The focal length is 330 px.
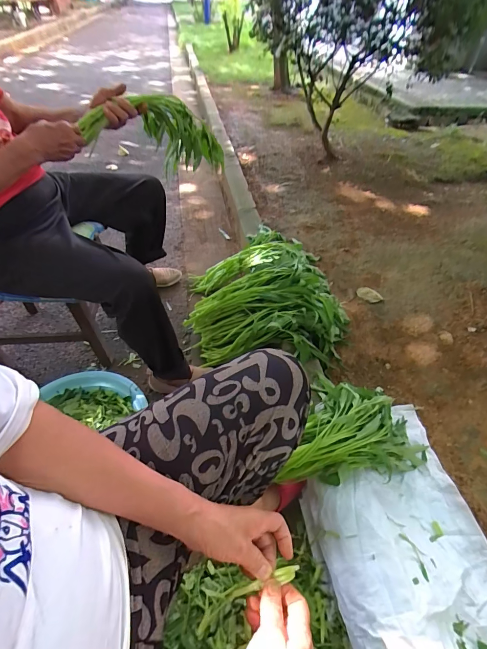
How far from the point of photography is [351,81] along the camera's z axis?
5.091 feet

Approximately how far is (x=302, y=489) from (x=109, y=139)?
2196 millimetres

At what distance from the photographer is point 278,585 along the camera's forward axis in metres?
0.37

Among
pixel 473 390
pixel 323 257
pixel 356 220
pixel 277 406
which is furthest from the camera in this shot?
pixel 356 220

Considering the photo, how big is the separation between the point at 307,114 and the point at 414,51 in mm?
611

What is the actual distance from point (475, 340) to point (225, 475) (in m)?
0.97

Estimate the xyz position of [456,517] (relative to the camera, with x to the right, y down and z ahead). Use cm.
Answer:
(45.2, 40.9, 70.9)

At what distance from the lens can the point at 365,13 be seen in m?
1.45

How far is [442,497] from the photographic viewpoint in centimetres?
73.4

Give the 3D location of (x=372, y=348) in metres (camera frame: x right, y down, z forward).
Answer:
(0.394, 0.074, 1.022)

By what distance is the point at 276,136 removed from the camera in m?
2.03

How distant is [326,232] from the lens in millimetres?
1423

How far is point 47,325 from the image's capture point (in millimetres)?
1101

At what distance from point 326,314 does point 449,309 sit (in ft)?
1.63

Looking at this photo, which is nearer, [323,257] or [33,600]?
[33,600]

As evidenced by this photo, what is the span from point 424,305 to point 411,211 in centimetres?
71.9

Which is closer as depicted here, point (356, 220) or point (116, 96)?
point (116, 96)

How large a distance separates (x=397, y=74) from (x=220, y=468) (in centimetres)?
278.7

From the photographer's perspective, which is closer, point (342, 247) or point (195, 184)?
point (342, 247)

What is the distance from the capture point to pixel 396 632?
518mm

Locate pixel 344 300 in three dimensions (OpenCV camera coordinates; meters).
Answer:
(0.352, -0.084, 1.159)

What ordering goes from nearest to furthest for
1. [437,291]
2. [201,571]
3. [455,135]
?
[201,571], [437,291], [455,135]

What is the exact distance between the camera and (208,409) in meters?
0.43
